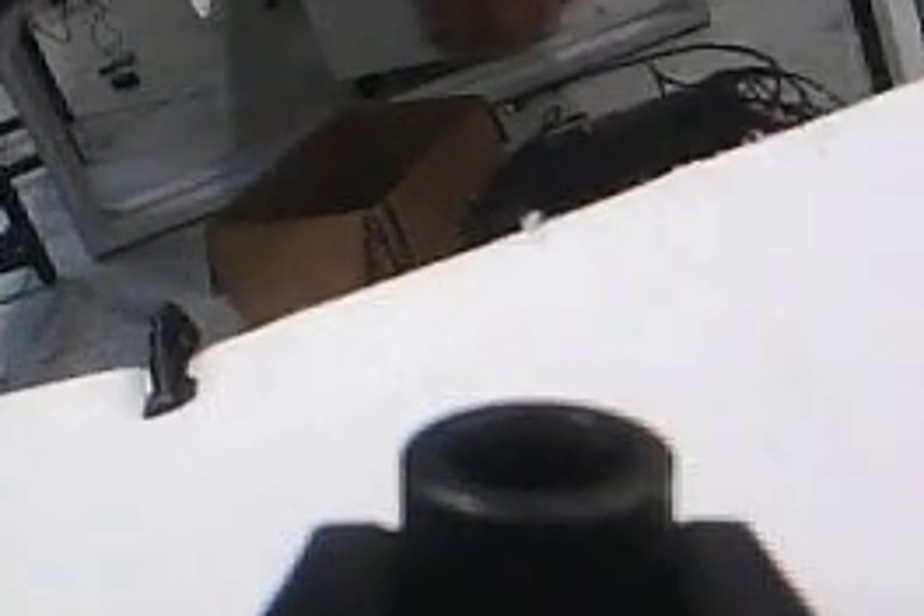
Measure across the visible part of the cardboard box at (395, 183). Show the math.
True span ≈ 41.5 cm
Opposite edges: (207, 253), (502, 144)
Span in pixels = √((502 − 207)² + (253 − 144)²) = 314 px
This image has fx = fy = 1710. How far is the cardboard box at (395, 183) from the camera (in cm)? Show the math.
Distance = focal length × true span ÷ span in pixels = 1710 × 41.5 ÷ 314 = 226.0 cm
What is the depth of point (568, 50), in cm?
298.9
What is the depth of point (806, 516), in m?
0.491
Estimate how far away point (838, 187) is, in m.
0.673
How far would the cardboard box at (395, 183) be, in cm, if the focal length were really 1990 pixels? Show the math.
Distance = focal length × true span ÷ span in pixels = 1990 × 41.5 ÷ 314 = 263.0 cm
